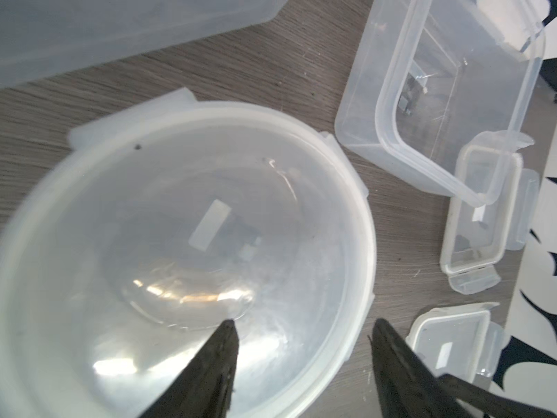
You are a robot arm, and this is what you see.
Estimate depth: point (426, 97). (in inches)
9.8

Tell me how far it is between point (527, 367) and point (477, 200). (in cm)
51.1

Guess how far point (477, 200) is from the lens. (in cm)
20.7

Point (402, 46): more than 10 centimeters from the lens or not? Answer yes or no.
Yes.

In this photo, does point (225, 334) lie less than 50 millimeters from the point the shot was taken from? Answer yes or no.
No.

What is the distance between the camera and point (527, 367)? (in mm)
446

